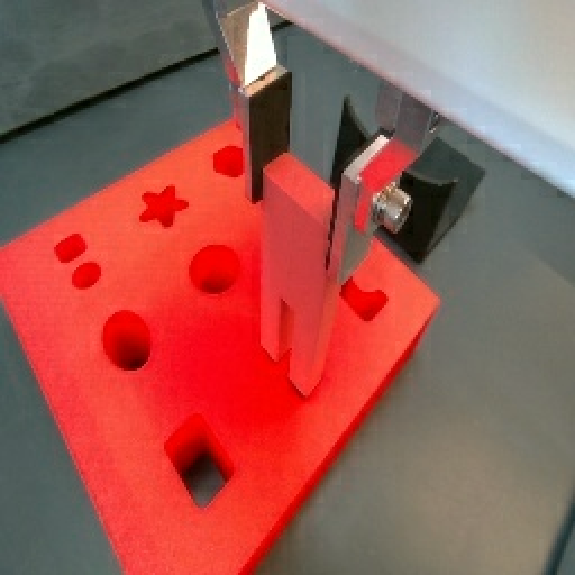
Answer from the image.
From the point at [239, 302], how far is the point at [275, 169]? Give it in cm. Round it.
11
From where this photo was taken, how far away is the point at [275, 169]? Give it in cm. Round it.
14
Could you estimate how far the point at [239, 302] is from the camera? Give it in cm. Round it.
24
In this image, is the point at [243, 326] over 12 centimetres away from the camera? Yes or no?
yes
camera to the point at [493, 371] distance pls
Give it in cm. Round it.
28
Between the point at [225, 218] and the point at [189, 436], which is further from where the shot was taken?
point at [225, 218]
